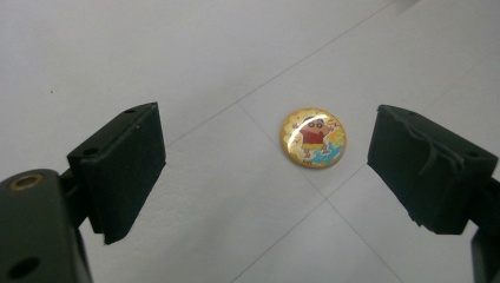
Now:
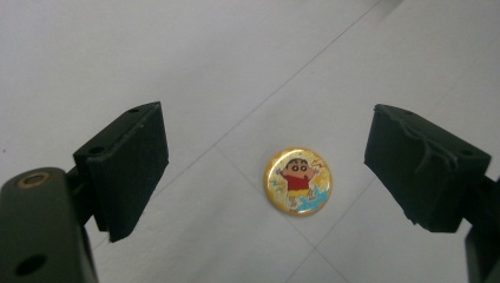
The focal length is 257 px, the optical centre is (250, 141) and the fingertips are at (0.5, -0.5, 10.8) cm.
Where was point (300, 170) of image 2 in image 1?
[316, 127]
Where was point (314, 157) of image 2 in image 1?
[330, 117]
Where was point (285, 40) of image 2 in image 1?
[309, 23]
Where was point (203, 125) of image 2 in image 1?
[228, 85]
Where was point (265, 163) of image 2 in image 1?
[283, 119]
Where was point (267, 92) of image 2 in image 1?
[289, 63]
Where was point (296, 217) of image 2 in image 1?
[309, 169]
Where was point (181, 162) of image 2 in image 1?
[204, 113]
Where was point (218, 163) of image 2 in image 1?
[239, 117]
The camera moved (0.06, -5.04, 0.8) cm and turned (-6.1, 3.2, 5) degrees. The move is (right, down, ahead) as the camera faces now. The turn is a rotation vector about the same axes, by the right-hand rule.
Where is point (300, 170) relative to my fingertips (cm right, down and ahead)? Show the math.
Same point in image 1: (316, 127)
Lens distortion: small
With the camera's turn undone = (316, 127) rotated by (6.1, -3.2, -5) degrees = (299, 95)
Parallax in y = 95 - 170 = -75 px
Pixels from centre = 95 - 141 = -46 px
Depth = (focal length · move down - pixels from centre · move ahead) / parallax = (257 · (-5.04) - (-46) · 0.8) / (-75) = (-1295.28 - (-36.8)) / (-75) = -1258.48 / (-75) = 16.8 cm
Right of the camera = (x - centre x) · depth / focal length = (300 - 250) · 16.8 / 257 = 3.3 cm
Down from the camera = (y - centre y) · depth / focal length = (170 - 141) · 16.8 / 257 = 1.9 cm
From the fingertips = (right, down, depth) - fingertips = (3.3, 1.9, 16.8) - (0.5, -0.5, 10.8) = (2.8, 2.4, 6.0) cm
Is that point where the fingertips would close? no
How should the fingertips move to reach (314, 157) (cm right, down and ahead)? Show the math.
Same point in image 1: (330, 117)
Lens distortion: small
With the camera's turn undone = (330, 117) rotated by (6.1, -3.2, -5) degrees = (312, 83)
Parallax in y = 83 - 157 = -74 px
Pixels from centre = 83 - 141 = -58 px
Depth = (focal length · move down - pixels from centre · move ahead) / parallax = (257 · (-5.04) - (-58) · 0.8) / (-74) = (-1295.28 - (-46.4)) / (-74) = -1248.88 / (-74) = 16.9 cm
Right of the camera = (x - centre x) · depth / focal length = (314 - 250) · 16.9 / 257 = 4.2 cm
Down from the camera = (y - centre y) · depth / focal length = (157 - 141) · 16.9 / 257 = 1.1 cm
From the fingertips = (right, down, depth) - fingertips = (4.2, 1.1, 16.9) - (0.5, -0.5, 10.8) = (3.7, 1.6, 6.1) cm
Is that point where the fingertips would close? no
